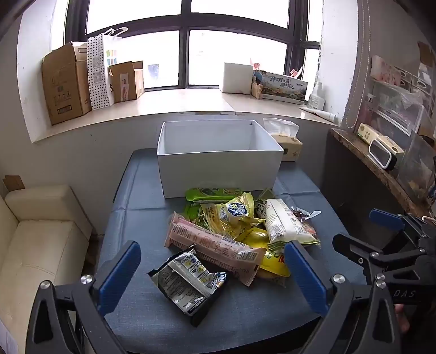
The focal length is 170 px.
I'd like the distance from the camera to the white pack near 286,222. 10.1 in.
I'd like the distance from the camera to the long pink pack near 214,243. 10.6 in.
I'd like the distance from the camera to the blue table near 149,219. 13.8 in.
